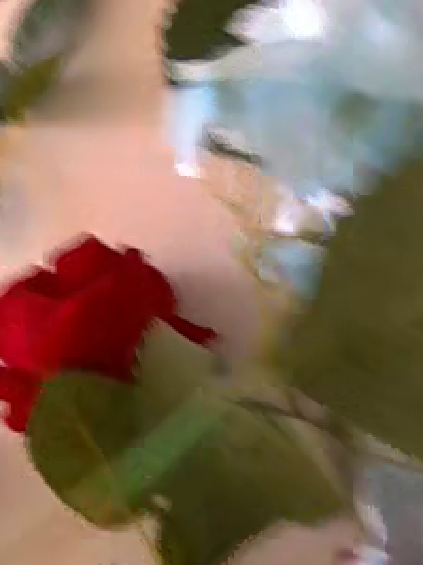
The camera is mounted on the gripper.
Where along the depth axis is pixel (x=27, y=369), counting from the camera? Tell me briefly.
Maybe 0.255 meters.
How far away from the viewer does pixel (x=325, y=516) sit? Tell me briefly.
0.258 meters.
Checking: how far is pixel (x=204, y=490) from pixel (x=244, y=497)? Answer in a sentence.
It's about 0.014 meters.
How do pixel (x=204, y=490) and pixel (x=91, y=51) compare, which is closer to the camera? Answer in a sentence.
Pretty sure it's pixel (x=204, y=490).
